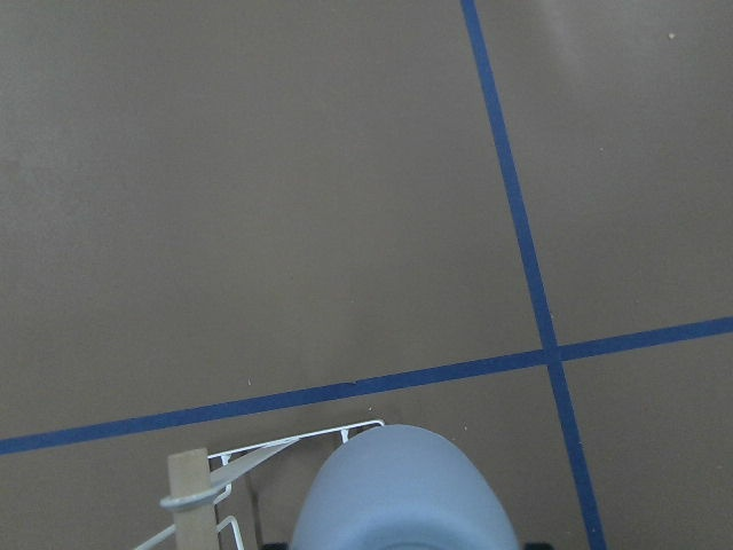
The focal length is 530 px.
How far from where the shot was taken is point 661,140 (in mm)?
376

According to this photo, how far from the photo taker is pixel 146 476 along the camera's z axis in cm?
35.7

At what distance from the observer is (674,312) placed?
35.3 cm

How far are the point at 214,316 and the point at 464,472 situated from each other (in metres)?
0.246

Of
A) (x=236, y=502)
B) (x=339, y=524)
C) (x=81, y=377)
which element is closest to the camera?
(x=339, y=524)

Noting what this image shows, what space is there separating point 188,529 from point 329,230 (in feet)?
0.770

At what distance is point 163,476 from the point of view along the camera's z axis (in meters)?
0.356

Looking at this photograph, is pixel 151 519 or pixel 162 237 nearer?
pixel 151 519

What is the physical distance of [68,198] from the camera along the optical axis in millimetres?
398

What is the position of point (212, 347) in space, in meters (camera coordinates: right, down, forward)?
(-0.107, 0.049, 0.370)

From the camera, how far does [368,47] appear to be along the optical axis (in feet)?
1.328

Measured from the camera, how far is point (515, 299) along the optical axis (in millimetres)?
362

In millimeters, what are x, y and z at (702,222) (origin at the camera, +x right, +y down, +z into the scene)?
(230, -37, 363)

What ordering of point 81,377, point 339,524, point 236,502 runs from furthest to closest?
point 81,377
point 236,502
point 339,524

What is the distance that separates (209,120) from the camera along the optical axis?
1.320ft

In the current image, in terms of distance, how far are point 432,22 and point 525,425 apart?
30.2 centimetres

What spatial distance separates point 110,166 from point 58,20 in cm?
14.0

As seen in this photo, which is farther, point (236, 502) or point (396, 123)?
point (396, 123)

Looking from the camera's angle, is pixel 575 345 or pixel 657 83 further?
pixel 657 83

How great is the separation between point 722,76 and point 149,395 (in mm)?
466

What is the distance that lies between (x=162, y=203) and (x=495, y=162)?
0.245 meters

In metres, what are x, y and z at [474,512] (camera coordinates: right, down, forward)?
(0.031, 0.068, 0.153)

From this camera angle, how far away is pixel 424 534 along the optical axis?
0.464 feet
